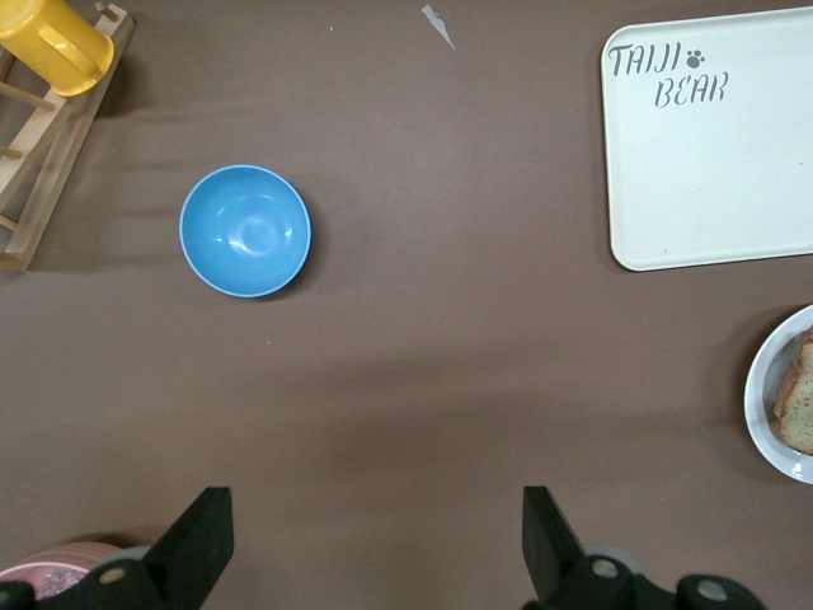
### fingertips to the blue bowl @ (244, 219), forward component along the tool axis only?
A. 0.75 metres B. 0.39 metres
B. 0.39 metres

### You're trying to reach the blue bowl @ (244, 219). Move left or right?
A. left B. right
A. left

